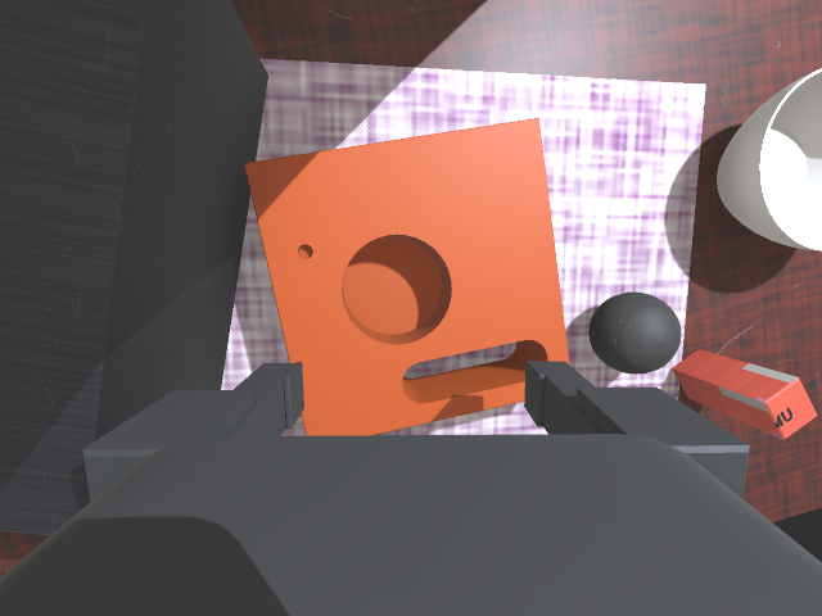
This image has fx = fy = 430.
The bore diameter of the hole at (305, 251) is 6 mm.
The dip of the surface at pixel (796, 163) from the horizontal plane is 0 deg.
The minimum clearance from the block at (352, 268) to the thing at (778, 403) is 82 mm.
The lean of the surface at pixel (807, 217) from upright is 30 deg.
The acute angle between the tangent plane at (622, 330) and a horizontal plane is 50 deg.
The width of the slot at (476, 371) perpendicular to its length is 20 mm.
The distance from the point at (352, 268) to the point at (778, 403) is 206 mm.
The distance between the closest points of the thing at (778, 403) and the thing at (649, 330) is 27 mm.
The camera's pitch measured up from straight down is 10 deg.
